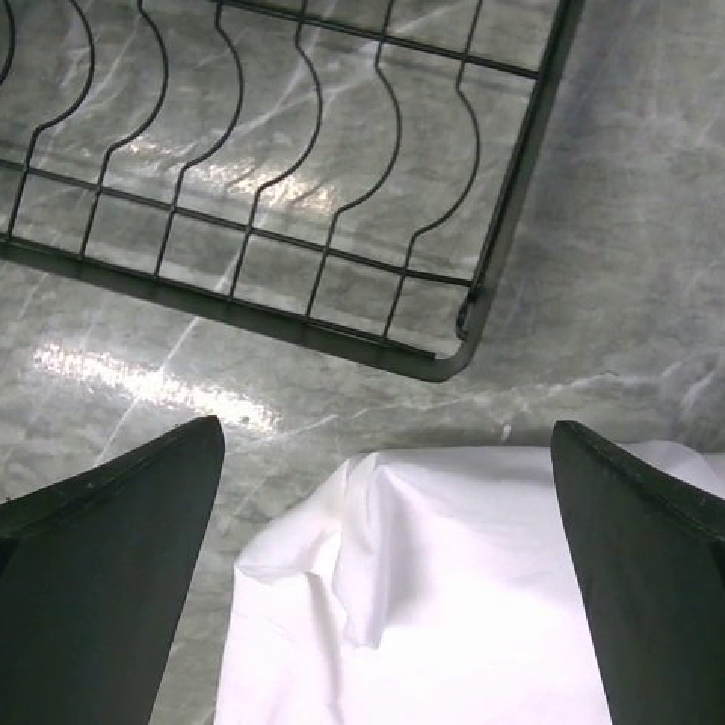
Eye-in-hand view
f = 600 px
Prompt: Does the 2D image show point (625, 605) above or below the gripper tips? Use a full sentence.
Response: Point (625, 605) appears below the gripper tips in the 2D image.

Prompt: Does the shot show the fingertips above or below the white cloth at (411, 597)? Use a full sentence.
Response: The fingertips appear above the white cloth at (411, 597) in the shot.

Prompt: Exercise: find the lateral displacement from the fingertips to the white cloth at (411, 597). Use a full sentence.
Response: Centering the tool tip on the white cloth calls for a sideways translation of 0.009 m right.

